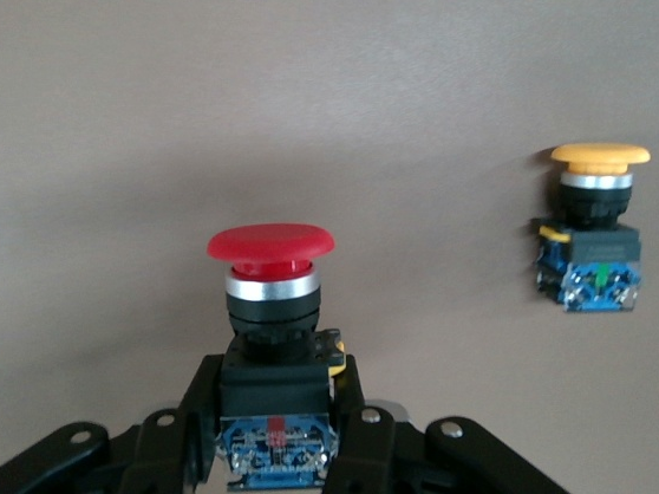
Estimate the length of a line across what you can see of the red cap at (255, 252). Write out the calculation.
Physical size ~ 3.7 cm
Endpoints: (207, 252), (327, 252)
Apparent size = 327 - 207 = 120 px
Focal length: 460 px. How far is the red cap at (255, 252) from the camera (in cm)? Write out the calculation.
Depth = focal length * physical size / apparent size = 460 * 3.7 / 120 = 14.2 cm
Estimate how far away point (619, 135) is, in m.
0.226
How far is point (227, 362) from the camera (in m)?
0.138
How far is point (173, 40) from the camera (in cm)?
21.6
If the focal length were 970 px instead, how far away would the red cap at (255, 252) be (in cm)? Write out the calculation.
Depth = focal length * physical size / apparent size = 970 * 3.7 / 120 = 29.9 cm
